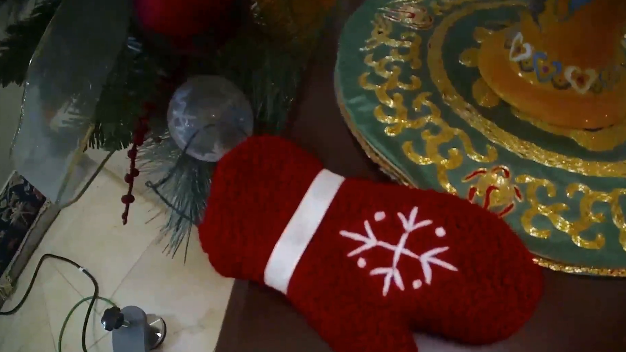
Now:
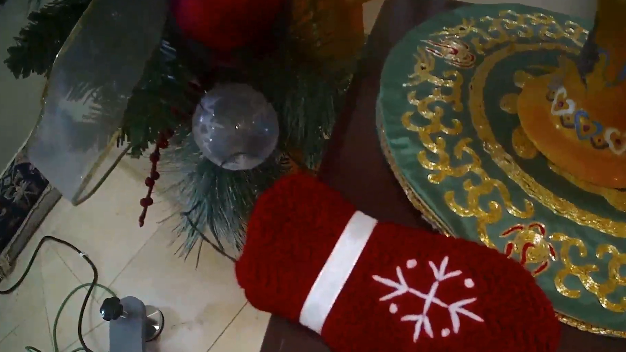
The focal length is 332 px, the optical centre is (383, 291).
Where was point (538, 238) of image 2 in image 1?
[502, 180]
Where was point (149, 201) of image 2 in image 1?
[130, 198]
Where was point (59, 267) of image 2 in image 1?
[60, 283]
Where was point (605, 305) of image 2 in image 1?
[578, 242]
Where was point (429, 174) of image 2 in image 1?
[386, 127]
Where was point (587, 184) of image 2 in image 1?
[553, 126]
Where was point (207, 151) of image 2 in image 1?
[183, 143]
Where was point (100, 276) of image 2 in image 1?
[101, 288]
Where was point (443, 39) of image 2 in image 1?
[401, 5]
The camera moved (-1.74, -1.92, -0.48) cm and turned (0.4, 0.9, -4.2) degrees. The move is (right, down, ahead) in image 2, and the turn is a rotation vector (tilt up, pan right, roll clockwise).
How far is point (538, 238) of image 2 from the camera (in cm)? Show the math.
Same point in image 1: (502, 180)
Lens distortion: small
Corrected for the turn = (502, 180) rotated by (-0.4, -0.9, 4.2) degrees = (504, 192)
Parallax in y = 192 − 238 = -46 px
Pixels from centre = 192 − 291 = -99 px
Depth = (focal length × move down − pixels from centre × move ahead) ÷ parallax = (332 × (-1.92) − (-99) × (-0.48)) ÷ (-46) = (-637.44 − 47.52) ÷ (-46) = -684.96 ÷ (-46) = 14.9 cm
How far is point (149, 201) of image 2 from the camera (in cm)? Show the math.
Same point in image 1: (130, 198)
Lens distortion: too large to triangulate
Depth by eye ≈ 28.1 cm
